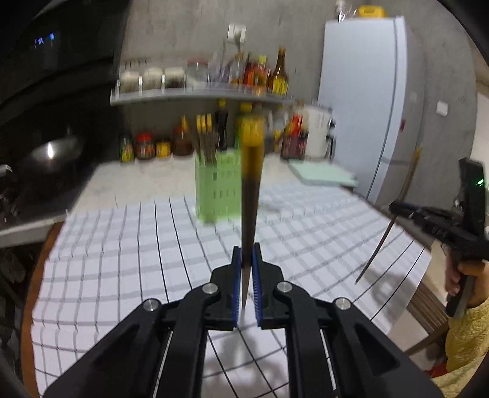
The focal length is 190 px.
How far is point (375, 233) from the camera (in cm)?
41.0
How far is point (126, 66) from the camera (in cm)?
50.0
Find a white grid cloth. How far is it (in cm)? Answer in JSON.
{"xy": [112, 259], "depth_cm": 26.8}
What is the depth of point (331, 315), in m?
0.063
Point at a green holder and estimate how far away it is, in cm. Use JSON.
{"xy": [218, 184], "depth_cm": 36.3}
